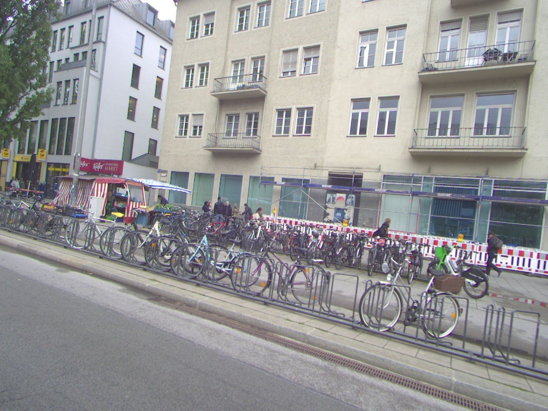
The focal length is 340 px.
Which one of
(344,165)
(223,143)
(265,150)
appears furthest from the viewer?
(223,143)

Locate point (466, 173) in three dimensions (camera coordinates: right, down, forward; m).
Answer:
(9.76, -1.55, 17.38)

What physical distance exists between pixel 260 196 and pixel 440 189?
11.1m

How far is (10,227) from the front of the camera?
8985mm

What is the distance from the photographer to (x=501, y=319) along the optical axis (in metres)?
6.42

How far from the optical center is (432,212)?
58.5ft

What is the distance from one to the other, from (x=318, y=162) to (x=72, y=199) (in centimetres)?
1406

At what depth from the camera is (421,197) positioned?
18.1 m

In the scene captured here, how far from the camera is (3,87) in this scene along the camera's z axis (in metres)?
20.6

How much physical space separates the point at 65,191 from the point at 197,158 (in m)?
10.1

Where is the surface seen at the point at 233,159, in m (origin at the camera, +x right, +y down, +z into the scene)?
(-2.98, -3.23, 24.70)

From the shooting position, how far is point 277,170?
22802 millimetres

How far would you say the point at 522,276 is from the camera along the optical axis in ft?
45.6

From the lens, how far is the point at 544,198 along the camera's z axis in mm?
15722

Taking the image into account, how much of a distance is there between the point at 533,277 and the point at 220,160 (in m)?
19.4

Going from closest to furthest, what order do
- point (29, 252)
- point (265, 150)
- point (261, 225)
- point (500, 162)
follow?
point (29, 252) → point (261, 225) → point (500, 162) → point (265, 150)

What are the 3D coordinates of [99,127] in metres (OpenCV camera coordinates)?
(-17.16, -7.41, 33.11)

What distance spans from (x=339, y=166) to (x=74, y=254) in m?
16.1

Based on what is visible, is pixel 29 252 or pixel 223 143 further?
pixel 223 143

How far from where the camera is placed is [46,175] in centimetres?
3382

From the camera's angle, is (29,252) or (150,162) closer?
(29,252)

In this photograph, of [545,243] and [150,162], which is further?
[150,162]

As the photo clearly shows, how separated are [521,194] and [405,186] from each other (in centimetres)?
534
